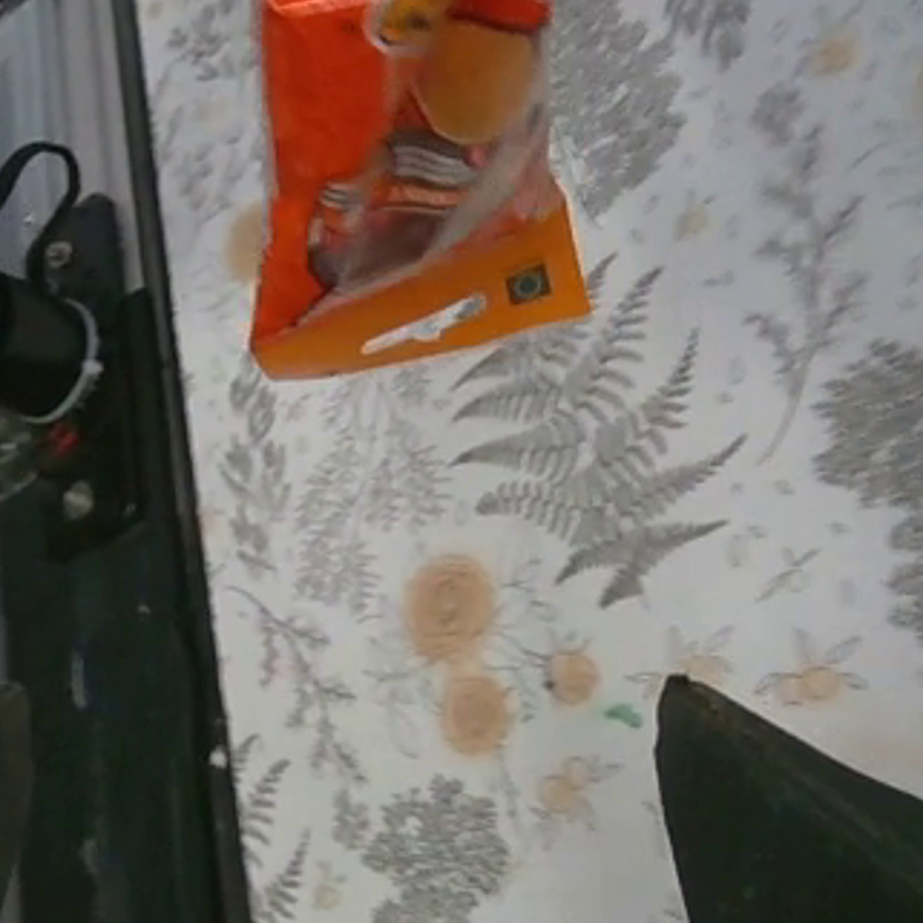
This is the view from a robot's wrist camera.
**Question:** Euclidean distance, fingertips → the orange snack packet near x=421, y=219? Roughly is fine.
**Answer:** approx. 3 inches

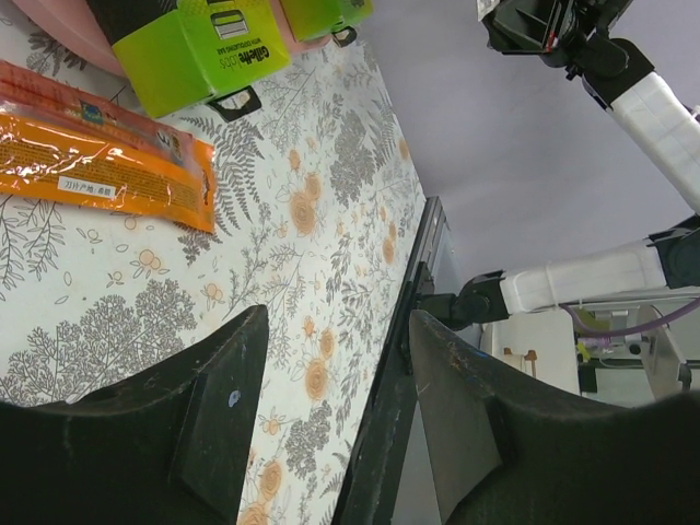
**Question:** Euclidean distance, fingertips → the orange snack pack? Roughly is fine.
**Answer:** approx. 7 inches

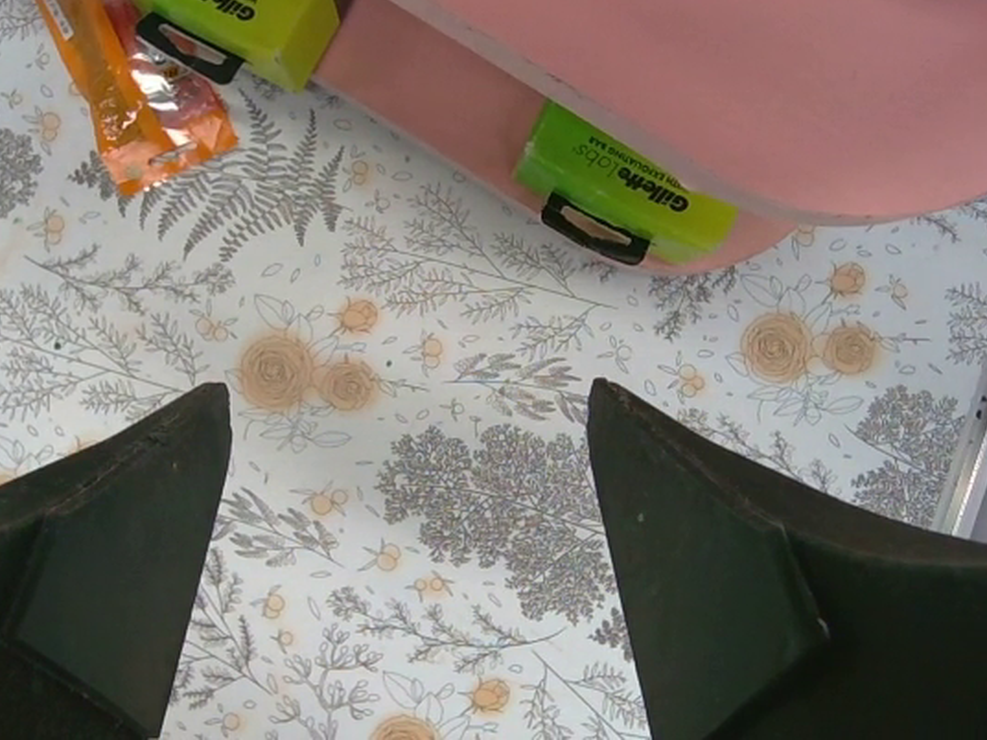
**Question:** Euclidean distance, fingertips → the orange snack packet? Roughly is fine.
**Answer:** approx. 12 inches

